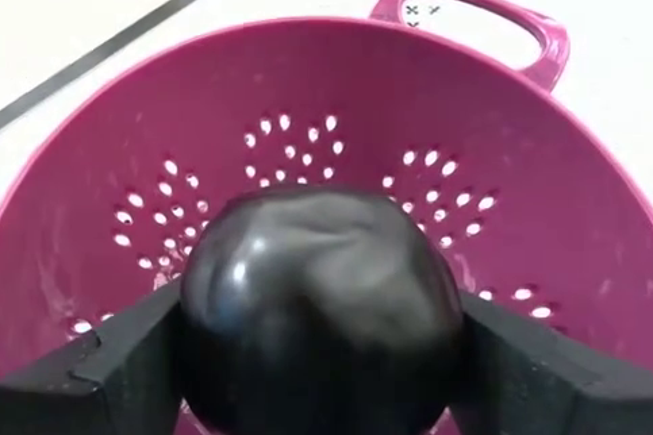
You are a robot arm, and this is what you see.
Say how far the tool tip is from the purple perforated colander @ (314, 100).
0.066 m.

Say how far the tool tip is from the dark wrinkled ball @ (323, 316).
0.038 m.

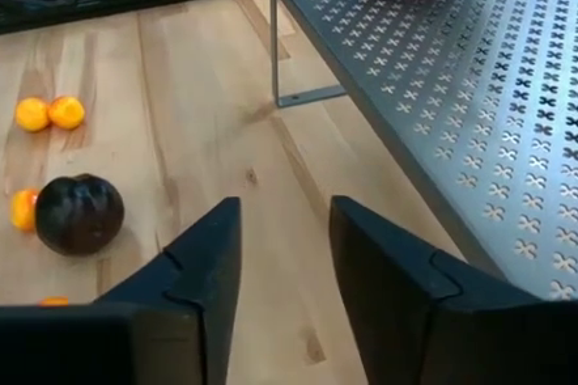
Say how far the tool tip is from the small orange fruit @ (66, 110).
0.365 m.

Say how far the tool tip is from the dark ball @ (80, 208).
0.215 m.

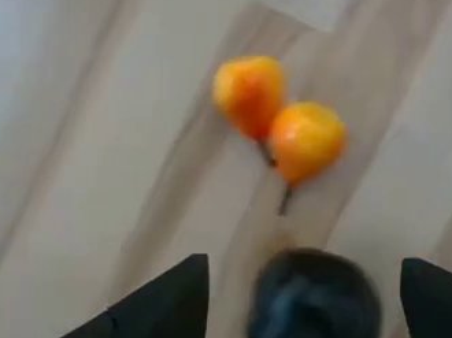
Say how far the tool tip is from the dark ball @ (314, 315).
0.051 m.

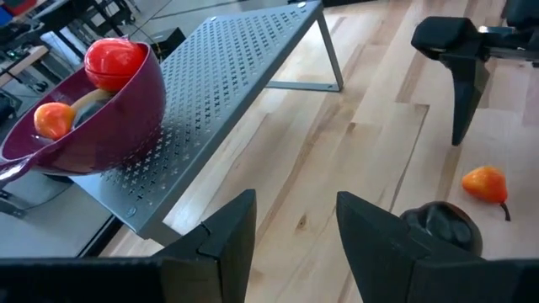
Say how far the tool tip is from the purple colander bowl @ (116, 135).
0.167 m.

